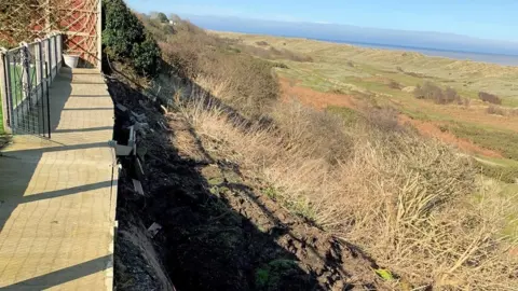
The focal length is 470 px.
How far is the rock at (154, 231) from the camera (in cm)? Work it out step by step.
Endpoints: (161, 225), (150, 237)
True size ≈ 22.7 cm
Apparent size = √((161 - 150)² + (237 - 225)²) = 16 px
Depth = focal length · true size / apparent size = 470 · 22.7 / 16 = 666.8 cm
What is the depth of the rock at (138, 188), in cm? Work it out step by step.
Endpoints: (131, 178), (143, 194)
True size ≈ 31.0 cm
Apparent size = √((143 - 131)² + (194 - 178)²) = 20 px
Depth = focal length · true size / apparent size = 470 · 31.0 / 20 = 728.5 cm
